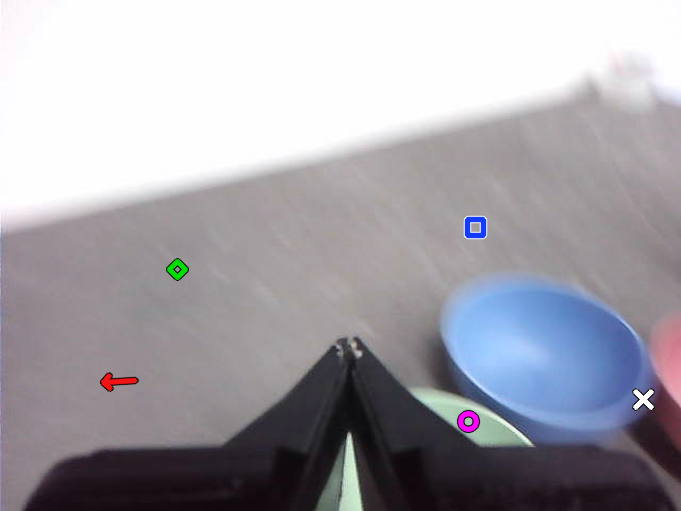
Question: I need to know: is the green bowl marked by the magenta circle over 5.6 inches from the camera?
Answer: Yep

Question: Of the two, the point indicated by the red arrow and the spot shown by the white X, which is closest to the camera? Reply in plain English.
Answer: The point indicated by the red arrow and the spot shown by the white X differ in depth, and the closer of them is the spot shown by the white X.

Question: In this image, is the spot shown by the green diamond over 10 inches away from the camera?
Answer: Yep

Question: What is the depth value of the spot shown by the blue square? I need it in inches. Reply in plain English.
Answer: The estimated depth of the spot shown by the blue square from the camera is 26.1 inches.

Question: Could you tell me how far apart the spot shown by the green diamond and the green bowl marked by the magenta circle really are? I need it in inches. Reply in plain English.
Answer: Straight-line distance, the spot shown by the green diamond to the green bowl marked by the magenta circle: 16.7 inches.

